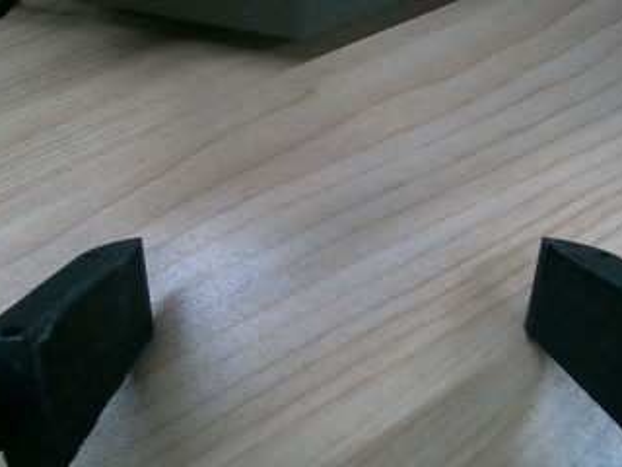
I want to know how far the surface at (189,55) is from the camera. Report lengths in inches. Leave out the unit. 4.8
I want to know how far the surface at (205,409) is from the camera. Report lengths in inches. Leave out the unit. 3.1
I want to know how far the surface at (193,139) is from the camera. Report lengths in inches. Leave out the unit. 4.2
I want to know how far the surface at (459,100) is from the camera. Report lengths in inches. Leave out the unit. 4.6
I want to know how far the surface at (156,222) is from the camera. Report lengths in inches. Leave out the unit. 3.8
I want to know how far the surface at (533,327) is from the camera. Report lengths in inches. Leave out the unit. 3.3
